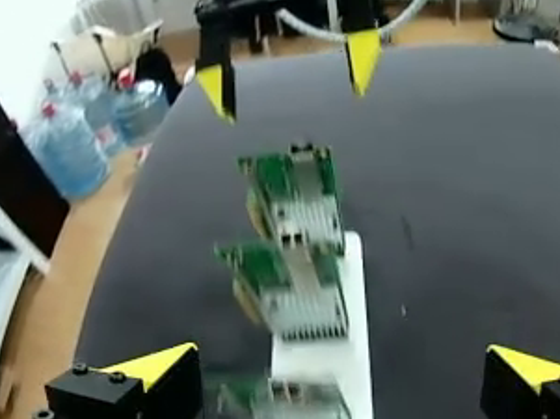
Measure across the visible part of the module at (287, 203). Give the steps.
Real size ≈ 6.7 cm
Edge pixels: (249, 210), (337, 195)
Size in the image = √((337 − 249)² + (210 − 195)²) = 89 px
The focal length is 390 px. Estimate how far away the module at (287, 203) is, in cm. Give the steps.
Distance = focal length × real size / size in the image = 390 × 6.7 / 89 = 29.4 cm
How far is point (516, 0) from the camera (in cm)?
218.1
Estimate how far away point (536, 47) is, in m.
0.625
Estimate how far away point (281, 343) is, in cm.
31.5
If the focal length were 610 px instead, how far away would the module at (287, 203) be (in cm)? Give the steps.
Distance = focal length × real size / size in the image = 610 × 6.7 / 89 = 45.9 cm
